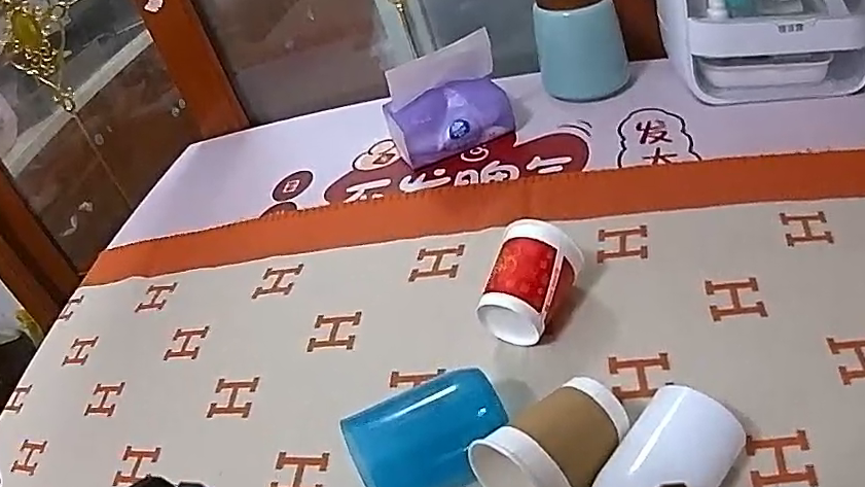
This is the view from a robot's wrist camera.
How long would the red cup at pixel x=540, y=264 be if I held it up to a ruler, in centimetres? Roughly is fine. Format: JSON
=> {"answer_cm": 10}
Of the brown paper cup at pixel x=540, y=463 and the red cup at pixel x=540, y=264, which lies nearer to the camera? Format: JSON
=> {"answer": "brown paper cup"}
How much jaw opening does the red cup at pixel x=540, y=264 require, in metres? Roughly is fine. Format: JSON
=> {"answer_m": 0.06}
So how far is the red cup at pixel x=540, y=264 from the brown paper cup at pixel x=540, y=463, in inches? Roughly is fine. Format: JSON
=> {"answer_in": 7}
